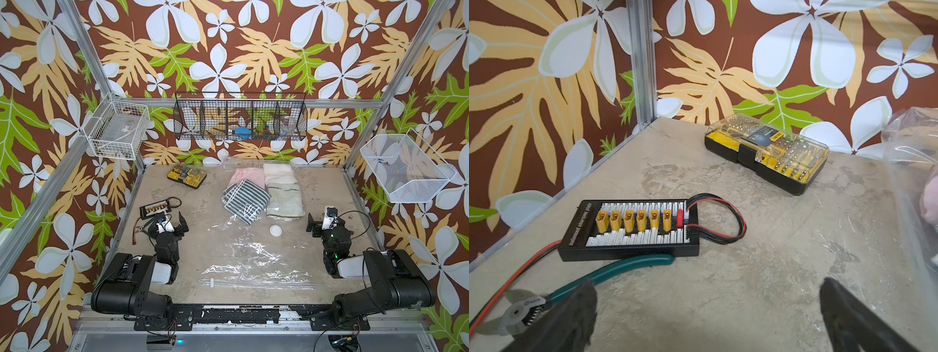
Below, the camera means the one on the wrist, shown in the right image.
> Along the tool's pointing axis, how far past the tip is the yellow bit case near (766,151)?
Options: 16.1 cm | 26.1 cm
26.1 cm
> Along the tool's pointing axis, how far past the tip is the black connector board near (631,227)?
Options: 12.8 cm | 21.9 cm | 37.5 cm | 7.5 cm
12.8 cm
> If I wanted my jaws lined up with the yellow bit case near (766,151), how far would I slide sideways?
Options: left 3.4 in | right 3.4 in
right 3.4 in
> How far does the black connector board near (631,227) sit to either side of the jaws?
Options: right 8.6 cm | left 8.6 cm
left 8.6 cm
